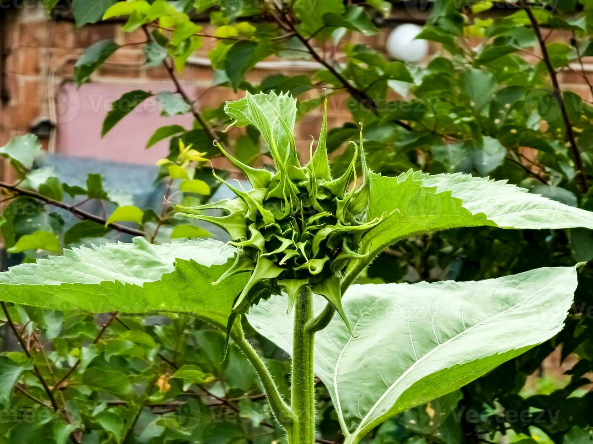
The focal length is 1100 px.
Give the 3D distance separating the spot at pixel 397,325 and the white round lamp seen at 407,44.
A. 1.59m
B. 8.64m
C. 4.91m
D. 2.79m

D

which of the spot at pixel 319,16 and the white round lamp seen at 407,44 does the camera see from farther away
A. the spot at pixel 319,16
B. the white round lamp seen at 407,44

B

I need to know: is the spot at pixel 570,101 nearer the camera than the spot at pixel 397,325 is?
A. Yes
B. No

B

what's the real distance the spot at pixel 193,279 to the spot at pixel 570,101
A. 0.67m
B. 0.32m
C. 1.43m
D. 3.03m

C

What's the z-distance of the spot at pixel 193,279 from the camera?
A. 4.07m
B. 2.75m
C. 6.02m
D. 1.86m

D

